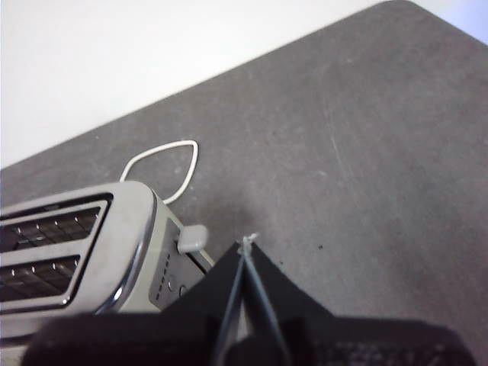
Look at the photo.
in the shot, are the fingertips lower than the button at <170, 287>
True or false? false
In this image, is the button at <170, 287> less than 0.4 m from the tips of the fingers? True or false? true
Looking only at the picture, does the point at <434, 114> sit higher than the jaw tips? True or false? true
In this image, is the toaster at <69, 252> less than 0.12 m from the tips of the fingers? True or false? false
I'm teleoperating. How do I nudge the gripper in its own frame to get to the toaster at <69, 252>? 0.154 m left, then 0.092 m down, then 0.139 m forward
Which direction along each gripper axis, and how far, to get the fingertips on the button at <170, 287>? 0.070 m left, then 0.125 m down, then 0.136 m forward
